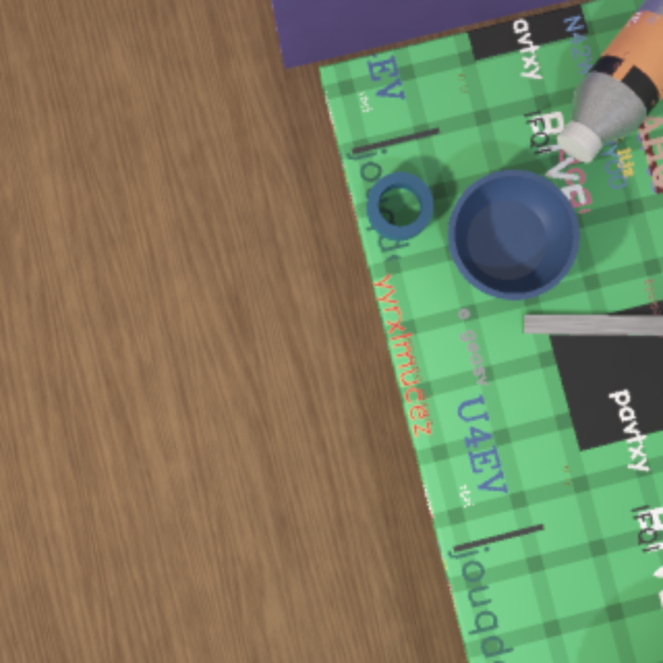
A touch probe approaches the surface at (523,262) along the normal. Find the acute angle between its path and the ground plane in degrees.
Around 88°
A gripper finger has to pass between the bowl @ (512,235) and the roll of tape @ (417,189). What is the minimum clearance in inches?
Around 0.6 in
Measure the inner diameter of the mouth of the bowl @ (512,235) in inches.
Around 3.3 in
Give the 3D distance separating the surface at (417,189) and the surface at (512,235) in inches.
Around 3.1 in
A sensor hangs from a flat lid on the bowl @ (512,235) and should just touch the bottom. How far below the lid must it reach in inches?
Around 1.1 in
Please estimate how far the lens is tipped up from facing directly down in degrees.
Around 3°
